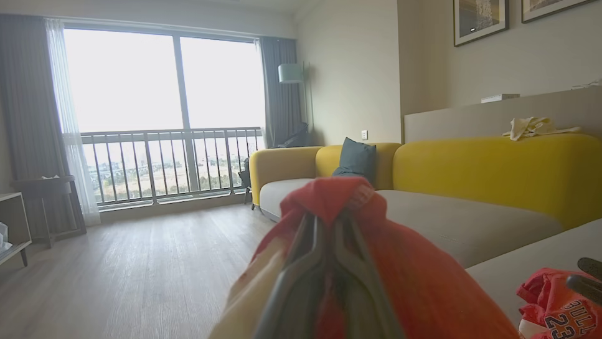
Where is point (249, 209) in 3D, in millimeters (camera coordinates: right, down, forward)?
(-491, 385, 3032)

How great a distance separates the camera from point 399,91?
214.5 cm

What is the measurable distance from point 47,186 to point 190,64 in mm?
1655

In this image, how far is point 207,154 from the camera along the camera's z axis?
3366 millimetres

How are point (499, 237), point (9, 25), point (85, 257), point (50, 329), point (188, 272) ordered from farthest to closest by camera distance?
point (9, 25), point (85, 257), point (188, 272), point (50, 329), point (499, 237)

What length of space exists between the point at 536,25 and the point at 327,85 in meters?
1.827

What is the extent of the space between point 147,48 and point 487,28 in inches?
114.54

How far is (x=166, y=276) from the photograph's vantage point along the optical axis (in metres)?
1.641

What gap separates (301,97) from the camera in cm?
354.2

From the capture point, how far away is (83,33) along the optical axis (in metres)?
2.846

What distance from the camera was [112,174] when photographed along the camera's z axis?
298.6 cm

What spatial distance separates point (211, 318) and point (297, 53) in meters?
3.034

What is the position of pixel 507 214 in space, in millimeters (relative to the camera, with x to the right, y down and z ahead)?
(769, 166, 1051)

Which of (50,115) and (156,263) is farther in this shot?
(50,115)

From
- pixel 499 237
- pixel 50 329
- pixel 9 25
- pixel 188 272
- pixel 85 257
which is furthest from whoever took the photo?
pixel 9 25

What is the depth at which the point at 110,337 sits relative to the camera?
1154mm

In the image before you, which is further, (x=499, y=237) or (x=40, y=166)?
(x=40, y=166)

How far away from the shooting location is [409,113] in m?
2.180

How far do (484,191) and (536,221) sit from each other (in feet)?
1.055

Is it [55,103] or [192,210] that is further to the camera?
[192,210]

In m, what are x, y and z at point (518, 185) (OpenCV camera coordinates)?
(0.899, 0.064, 1.157)

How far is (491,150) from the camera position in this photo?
128.2 cm

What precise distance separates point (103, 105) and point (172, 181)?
890 millimetres
